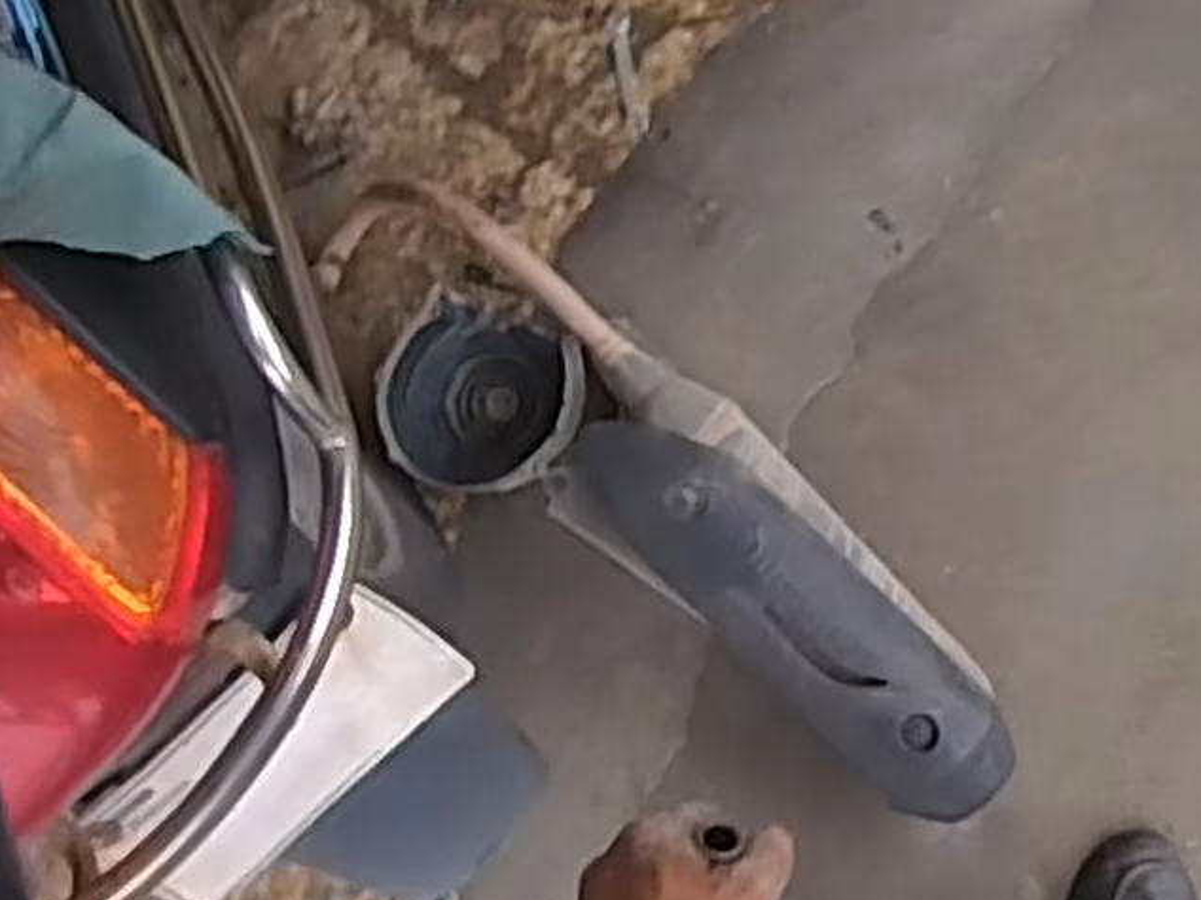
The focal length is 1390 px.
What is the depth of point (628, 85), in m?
1.237
